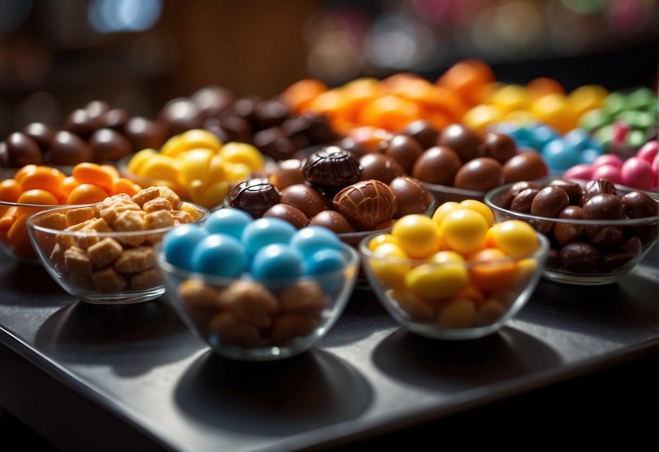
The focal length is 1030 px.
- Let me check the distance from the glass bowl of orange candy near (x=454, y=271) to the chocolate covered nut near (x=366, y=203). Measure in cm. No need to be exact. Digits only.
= 10
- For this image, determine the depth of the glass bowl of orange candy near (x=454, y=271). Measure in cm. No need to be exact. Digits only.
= 50
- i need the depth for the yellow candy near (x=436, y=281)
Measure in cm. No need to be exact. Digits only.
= 50
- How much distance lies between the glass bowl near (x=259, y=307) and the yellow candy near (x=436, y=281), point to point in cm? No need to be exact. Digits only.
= 9
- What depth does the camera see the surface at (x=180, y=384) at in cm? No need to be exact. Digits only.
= 51
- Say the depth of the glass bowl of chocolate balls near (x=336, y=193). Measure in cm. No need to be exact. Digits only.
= 62
